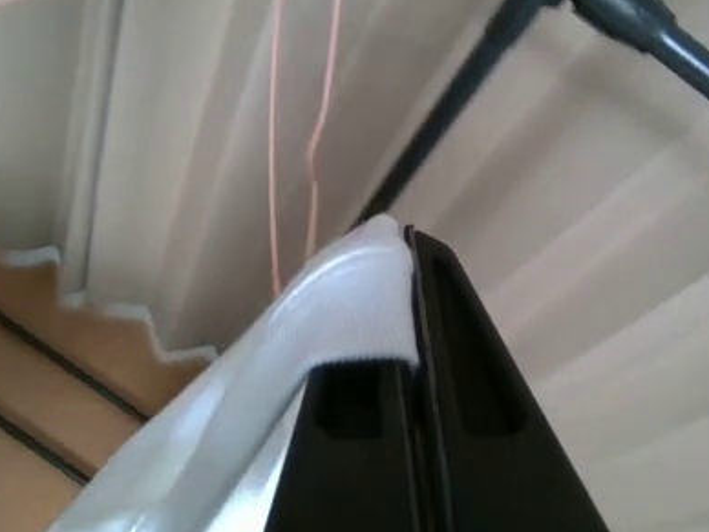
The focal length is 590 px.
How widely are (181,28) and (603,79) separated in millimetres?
539

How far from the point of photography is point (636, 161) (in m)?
0.641

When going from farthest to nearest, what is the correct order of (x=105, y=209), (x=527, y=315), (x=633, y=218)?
1. (x=105, y=209)
2. (x=527, y=315)
3. (x=633, y=218)

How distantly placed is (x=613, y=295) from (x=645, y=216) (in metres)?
0.134

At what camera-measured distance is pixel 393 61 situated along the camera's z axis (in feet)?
2.334

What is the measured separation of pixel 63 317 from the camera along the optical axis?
1335mm

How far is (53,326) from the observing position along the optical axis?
131.5 centimetres

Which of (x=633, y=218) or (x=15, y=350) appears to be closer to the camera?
(x=633, y=218)

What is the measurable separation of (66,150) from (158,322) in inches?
17.24

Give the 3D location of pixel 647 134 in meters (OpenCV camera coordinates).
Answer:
(0.304, -0.136, 0.617)

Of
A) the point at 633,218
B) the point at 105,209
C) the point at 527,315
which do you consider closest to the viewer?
the point at 633,218

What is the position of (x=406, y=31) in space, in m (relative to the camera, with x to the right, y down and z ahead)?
(0.059, -0.265, 0.679)

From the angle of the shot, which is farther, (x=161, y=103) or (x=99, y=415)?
(x=99, y=415)

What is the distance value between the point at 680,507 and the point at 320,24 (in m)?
0.962

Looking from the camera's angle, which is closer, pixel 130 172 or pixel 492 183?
pixel 492 183

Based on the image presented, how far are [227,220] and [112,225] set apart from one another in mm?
276

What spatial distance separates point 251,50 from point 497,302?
481 millimetres

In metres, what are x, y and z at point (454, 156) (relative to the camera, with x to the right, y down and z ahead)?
(0.129, -0.142, 0.775)

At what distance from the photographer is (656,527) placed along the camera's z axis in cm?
106.7

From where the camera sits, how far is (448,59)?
0.668 metres

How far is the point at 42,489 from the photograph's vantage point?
1139 millimetres

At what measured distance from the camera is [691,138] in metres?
0.603

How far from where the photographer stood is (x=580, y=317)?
0.832 meters
